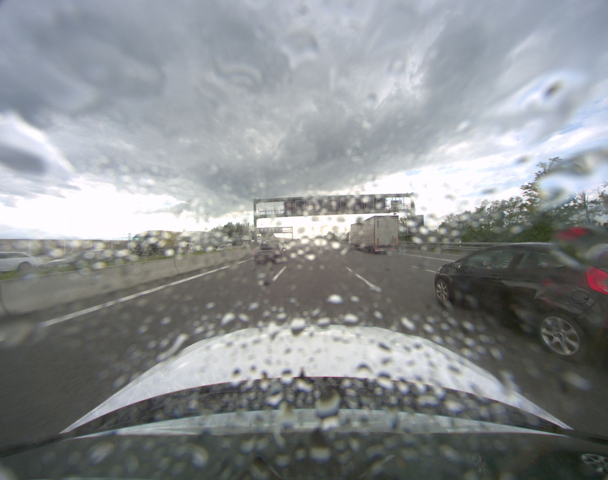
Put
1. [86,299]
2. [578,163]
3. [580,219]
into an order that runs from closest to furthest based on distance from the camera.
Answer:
[86,299], [578,163], [580,219]

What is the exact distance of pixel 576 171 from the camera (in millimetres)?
29616

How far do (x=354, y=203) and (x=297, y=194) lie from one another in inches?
362

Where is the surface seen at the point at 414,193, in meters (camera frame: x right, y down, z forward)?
(16.86, -7.04, 36.11)

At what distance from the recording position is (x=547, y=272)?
336 cm

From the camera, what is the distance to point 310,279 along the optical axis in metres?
8.90

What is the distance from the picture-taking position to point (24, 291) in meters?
5.12

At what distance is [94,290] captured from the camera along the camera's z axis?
662 cm

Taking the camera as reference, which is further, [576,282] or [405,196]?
[405,196]

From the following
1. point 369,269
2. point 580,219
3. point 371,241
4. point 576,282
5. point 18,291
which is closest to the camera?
point 576,282

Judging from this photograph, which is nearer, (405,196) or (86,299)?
(86,299)

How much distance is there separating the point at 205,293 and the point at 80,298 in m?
3.14

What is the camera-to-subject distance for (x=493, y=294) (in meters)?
3.86

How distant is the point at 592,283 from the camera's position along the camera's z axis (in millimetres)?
2587

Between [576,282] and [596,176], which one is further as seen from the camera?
[596,176]

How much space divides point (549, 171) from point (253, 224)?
3993 cm

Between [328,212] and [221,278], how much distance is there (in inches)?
1105

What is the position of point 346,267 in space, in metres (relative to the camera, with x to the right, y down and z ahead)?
(2.12, 1.60, 12.77)

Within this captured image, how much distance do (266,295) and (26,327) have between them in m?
4.63

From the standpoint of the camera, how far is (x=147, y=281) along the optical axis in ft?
28.5

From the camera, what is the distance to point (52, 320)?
454cm

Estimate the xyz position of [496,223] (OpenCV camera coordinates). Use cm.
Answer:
(3172, -244, 3824)

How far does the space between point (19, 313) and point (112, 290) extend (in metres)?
2.30
